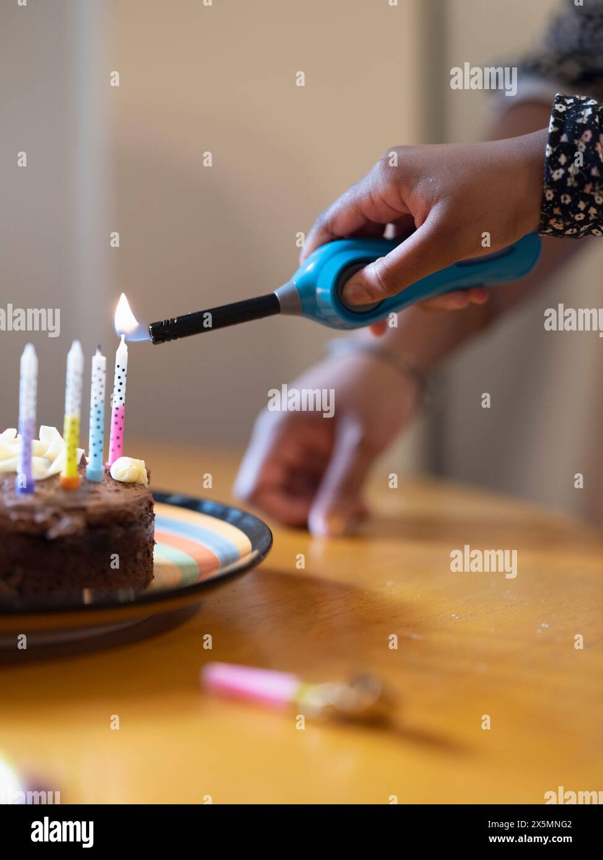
Q1. Determine the physical width of the yellow striped candle located at (72, 414). (Unit: inches) Reply in plain English.
A1. Probably around 0.2 in.

Q2. Straight-line distance, the black lighter nozzle located at (214, 318) to the blue striped candle located at (96, 419) in inches? Reply in plain English.
A2. 2.7 in or so.

Q3. For a two-finger grasp, how wide is the black lighter nozzle located at (214, 318) in inches? Reply in plain English.
A3. Something like 0.3 in.

Q4. real length of the black lighter nozzle located at (214, 318) in inches? Reply in plain English.
A4. I'd say 2.3 in.

Q5. Planning a pinch grasp on the blue striped candle located at (96, 419): how wide is it in inches? Reply in plain English.
A5. roughly 0.2 in

